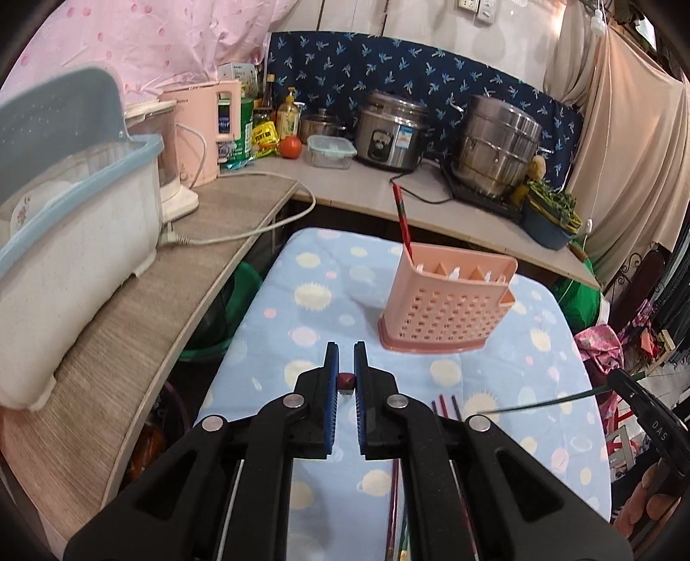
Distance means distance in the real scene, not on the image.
What's the spatial distance between the spot at pixel (247, 126) and the spot at pixel (326, 141)? Tell me briefly.
Best guess: 0.274 m.

Depth estimate for the spot at pixel (247, 126), please. Tell me briefly.
The camera is 0.621 m from the spot at pixel (247, 126).

the spot at pixel (326, 141) or the spot at pixel (456, 132) nearer to camera
Tell me briefly.
The spot at pixel (326, 141) is closer.

Judging from the image, how far is the spot at pixel (487, 345) from the spot at pixel (456, 132)? Tell me briefly.
roughly 0.980 m

